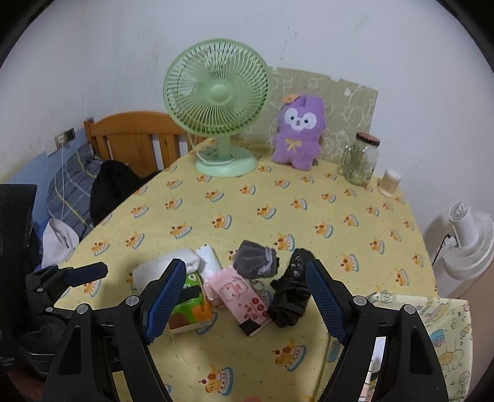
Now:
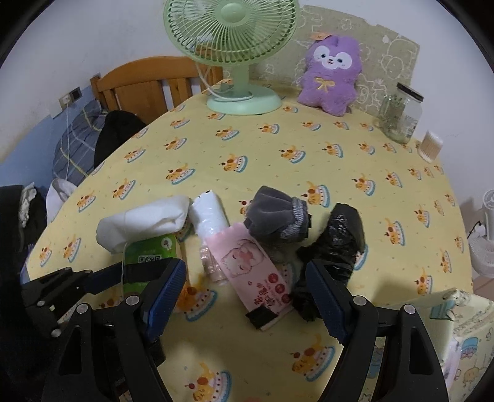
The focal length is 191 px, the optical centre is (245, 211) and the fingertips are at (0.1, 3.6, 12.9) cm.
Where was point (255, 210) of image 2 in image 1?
[240, 257]
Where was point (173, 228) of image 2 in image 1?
[193, 269]
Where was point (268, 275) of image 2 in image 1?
[252, 299]
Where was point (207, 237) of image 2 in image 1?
[208, 276]
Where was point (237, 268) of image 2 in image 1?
[230, 295]
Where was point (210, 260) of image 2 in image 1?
[211, 292]
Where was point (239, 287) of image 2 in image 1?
[233, 308]
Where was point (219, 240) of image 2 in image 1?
[217, 278]
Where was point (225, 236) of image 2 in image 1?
[220, 275]
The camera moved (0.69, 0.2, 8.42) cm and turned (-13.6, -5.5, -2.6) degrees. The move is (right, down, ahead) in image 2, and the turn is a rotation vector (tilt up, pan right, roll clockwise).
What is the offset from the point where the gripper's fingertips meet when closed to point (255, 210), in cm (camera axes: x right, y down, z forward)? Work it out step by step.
Same point in image 1: (240, 257)
Lens distortion: small
With the camera's turn undone = (240, 257) rotated by (13.6, 5.5, 2.6) degrees = (257, 211)
Shift in x = 257 - 255 = 2 px, too small to triangulate
Estimated depth: about 16.5 cm
Right of the camera = (x - centre x) * depth / focal length = (255 - 245) * 16.5 / 191 = 0.9 cm
Down from the camera = (y - centre y) * depth / focal length = (210 - 211) * 16.5 / 191 = -0.1 cm
Offset = (right, down, depth) - fingertips = (0.9, -0.1, 16.5) - (0.1, 3.6, 12.9) = (0.8, -3.7, 3.6) cm
Between the fingers? no
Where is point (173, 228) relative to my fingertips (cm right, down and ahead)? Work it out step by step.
Same point in image 1: (193, 269)
Lens distortion: too large to triangulate
Estimated depth: about 14.5 cm
Right of the camera: about -5.8 cm
Down from the camera: about 1.3 cm
Offset = (right, down, depth) - fingertips = (-5.8, 1.3, 14.5) - (0.1, 3.6, 12.9) = (-5.9, -2.3, 1.6) cm
Between the fingers? no
